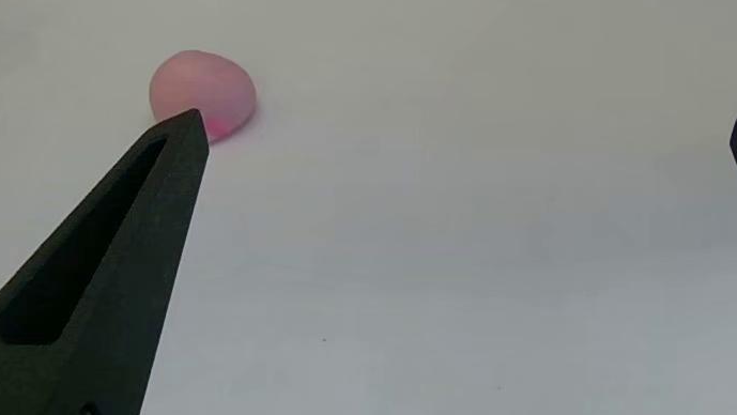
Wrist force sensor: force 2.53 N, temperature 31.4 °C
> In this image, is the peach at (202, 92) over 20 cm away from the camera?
yes
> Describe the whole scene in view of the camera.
A smooth, rounded pink object rests on a plain white surface toward the upper left. A dark gripper finger reaches in from the lower left and partly covers it, while a small bit of another dark tip shows at the right edge. The rest of the surface is mostly bare, apart from a few tiny specks.
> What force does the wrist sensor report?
The wrist sensor reports a force of 2.53 N.
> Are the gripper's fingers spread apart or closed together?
Spread apart
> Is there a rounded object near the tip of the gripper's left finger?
Yes, a rounded object sits right by the tip of the left finger.
